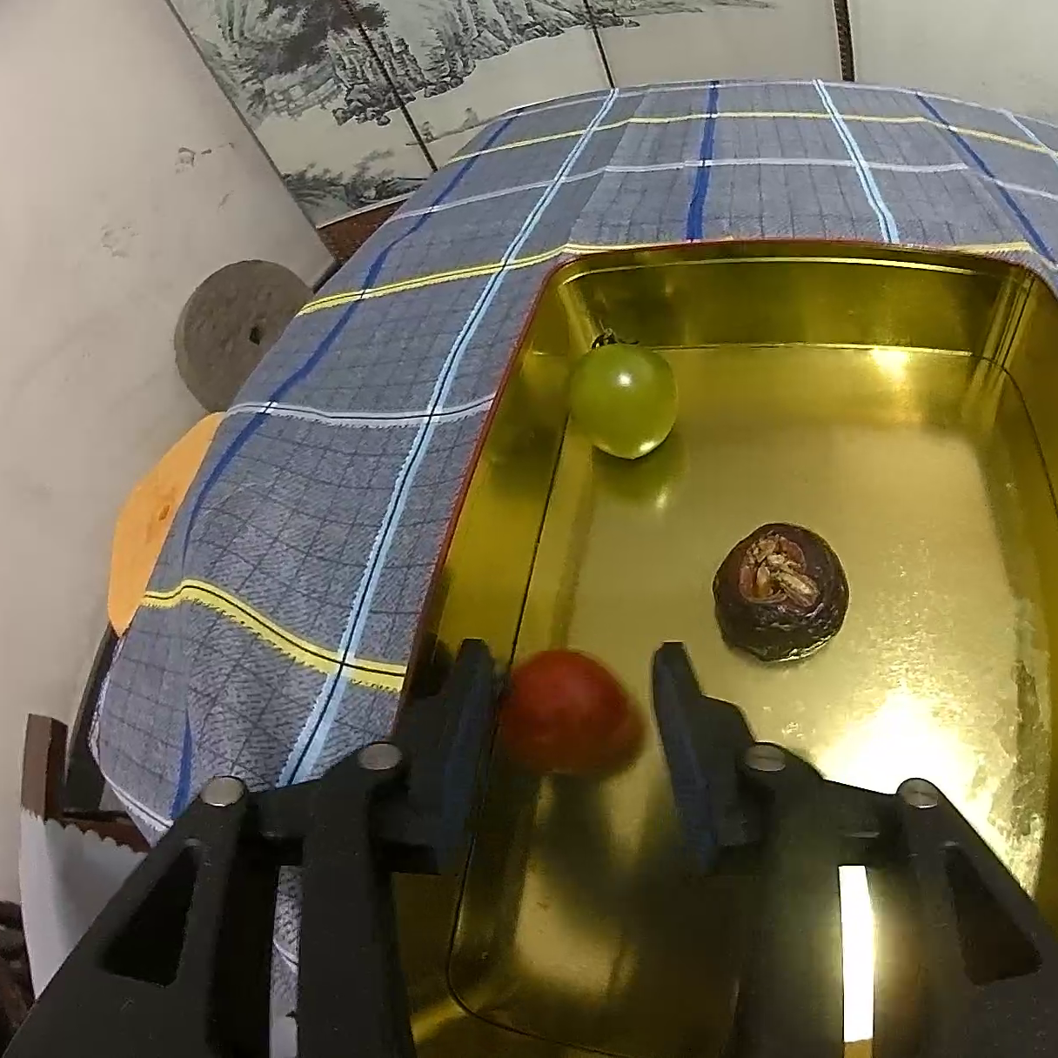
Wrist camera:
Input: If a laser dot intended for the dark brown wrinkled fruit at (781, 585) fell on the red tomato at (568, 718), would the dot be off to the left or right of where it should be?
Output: Left.
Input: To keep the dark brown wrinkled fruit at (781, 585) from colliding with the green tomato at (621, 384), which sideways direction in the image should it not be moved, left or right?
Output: Left.
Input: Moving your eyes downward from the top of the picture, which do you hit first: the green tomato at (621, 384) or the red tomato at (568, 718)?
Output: The green tomato.
